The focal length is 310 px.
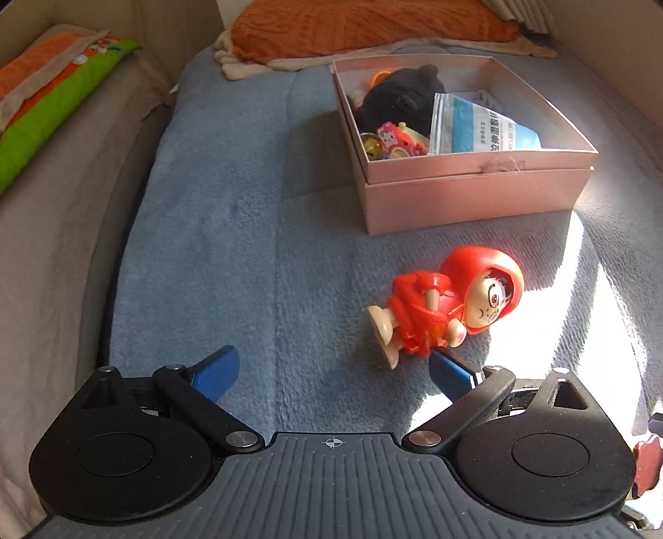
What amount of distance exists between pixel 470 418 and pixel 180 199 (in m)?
0.301

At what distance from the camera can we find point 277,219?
0.246 m

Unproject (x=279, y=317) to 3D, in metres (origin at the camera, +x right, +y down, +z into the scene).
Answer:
(-0.036, 0.028, 0.199)

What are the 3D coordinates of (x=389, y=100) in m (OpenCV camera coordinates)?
(0.048, -0.151, 0.236)

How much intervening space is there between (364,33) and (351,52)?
0.159ft

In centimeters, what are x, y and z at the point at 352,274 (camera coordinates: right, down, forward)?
(1.3, -0.1, 21.0)

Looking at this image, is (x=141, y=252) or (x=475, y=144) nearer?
(x=475, y=144)

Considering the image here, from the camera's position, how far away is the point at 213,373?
4.32 inches

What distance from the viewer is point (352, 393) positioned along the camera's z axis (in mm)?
169

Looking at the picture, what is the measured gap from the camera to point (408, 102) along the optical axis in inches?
8.83

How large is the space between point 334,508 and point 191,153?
37.7cm

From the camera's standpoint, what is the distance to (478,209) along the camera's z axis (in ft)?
0.703

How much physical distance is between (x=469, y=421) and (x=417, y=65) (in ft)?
1.141

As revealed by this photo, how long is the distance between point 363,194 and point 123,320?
21.4cm

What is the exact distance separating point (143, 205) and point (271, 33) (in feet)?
1.339

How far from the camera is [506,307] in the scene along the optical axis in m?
0.159

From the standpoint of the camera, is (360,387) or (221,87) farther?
(221,87)

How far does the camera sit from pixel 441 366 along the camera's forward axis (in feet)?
0.406

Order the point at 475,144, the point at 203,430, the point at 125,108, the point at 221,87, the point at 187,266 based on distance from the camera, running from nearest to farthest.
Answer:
the point at 203,430, the point at 475,144, the point at 187,266, the point at 221,87, the point at 125,108

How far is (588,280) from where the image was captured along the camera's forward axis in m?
0.185

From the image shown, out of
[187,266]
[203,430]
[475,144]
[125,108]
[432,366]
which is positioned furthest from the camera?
[125,108]

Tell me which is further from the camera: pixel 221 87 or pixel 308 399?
pixel 221 87

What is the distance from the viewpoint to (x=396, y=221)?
217 millimetres
